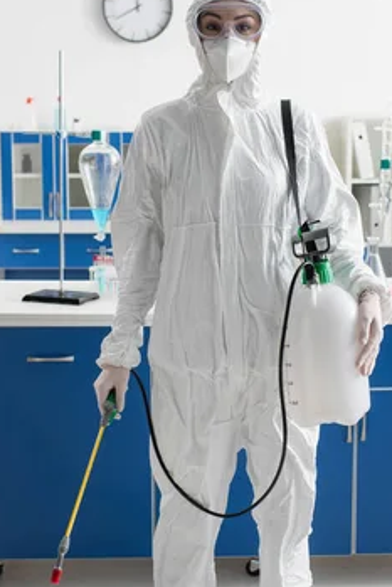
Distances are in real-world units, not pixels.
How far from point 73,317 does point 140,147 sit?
0.67 metres

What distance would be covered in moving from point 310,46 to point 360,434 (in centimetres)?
281

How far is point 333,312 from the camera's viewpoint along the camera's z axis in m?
1.78

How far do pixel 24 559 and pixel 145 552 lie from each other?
32cm

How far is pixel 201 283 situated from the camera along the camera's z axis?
1.82 metres

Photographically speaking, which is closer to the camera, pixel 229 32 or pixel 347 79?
pixel 229 32

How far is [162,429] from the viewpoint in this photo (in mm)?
1915

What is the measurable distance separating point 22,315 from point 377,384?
0.92 m

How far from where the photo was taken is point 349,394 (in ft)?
5.91

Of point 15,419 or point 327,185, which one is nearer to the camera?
point 327,185

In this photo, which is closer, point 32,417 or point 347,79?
point 32,417

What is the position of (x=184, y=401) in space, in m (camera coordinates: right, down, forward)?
(-0.02, 0.21, 1.88)

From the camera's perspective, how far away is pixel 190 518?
6.36 feet

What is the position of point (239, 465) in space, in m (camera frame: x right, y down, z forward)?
(0.11, 0.44, 2.41)

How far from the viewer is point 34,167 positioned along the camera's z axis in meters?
4.42

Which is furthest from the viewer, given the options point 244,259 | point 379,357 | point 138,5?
point 138,5

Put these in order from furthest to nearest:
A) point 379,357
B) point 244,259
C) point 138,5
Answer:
point 138,5 > point 379,357 > point 244,259

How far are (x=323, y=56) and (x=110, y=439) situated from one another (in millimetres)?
2915

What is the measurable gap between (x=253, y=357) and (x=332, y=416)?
0.62 ft

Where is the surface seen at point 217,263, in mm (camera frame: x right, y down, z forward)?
(42, -58, 1812)

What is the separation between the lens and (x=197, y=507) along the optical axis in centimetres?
191

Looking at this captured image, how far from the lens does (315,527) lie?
2460 mm

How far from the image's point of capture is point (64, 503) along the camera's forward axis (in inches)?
96.5
